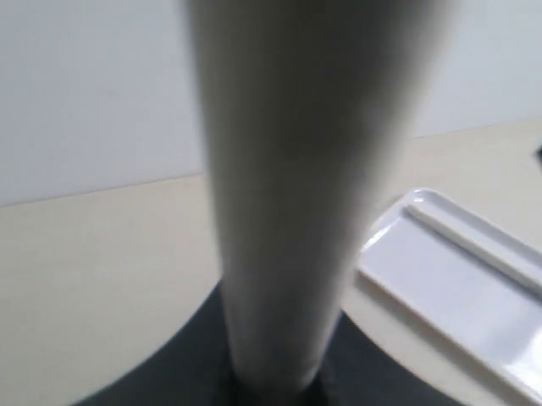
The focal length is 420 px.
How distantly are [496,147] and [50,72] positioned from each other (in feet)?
2.192

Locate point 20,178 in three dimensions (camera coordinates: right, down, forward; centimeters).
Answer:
(-27.1, -0.6, 45.9)

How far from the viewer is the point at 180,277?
42.0cm

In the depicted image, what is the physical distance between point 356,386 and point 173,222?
433mm

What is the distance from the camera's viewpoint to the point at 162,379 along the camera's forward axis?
64mm

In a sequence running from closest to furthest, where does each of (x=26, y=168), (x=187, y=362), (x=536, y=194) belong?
(x=187, y=362) < (x=26, y=168) < (x=536, y=194)

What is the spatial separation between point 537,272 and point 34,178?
0.581 m

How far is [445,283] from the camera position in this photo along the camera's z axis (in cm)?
45.6

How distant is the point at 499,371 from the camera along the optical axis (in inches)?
15.01

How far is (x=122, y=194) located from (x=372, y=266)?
0.304 metres

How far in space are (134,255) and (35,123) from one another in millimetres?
168

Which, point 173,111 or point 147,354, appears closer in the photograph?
point 147,354

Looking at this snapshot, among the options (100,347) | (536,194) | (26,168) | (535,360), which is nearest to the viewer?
(100,347)

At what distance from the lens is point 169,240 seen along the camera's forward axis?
0.457 metres

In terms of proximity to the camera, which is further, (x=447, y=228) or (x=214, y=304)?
(x=447, y=228)

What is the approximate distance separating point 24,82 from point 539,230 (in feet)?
2.062

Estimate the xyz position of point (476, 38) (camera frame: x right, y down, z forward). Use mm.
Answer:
(303, -213, 616)

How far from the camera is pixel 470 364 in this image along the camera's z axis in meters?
0.388

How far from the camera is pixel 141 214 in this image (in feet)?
1.582

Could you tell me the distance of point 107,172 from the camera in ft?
1.643

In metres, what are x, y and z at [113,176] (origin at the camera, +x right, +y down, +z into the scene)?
(-0.189, -0.009, 0.508)

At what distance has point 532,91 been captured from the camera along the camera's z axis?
760 millimetres

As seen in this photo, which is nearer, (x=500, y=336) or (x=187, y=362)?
(x=187, y=362)
